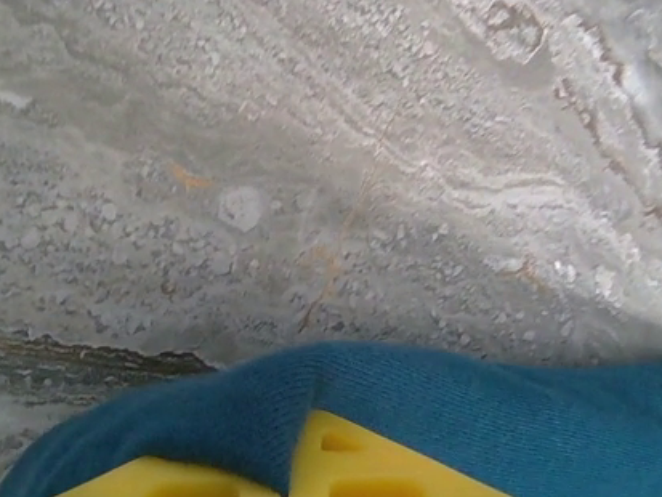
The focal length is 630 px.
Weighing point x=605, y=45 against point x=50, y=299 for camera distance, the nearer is point x=50, y=299.
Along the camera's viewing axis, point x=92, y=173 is 12 centimeters out.
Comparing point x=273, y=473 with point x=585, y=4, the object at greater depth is point x=585, y=4.
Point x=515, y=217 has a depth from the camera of 18 centimeters.
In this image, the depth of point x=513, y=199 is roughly 18 centimeters.
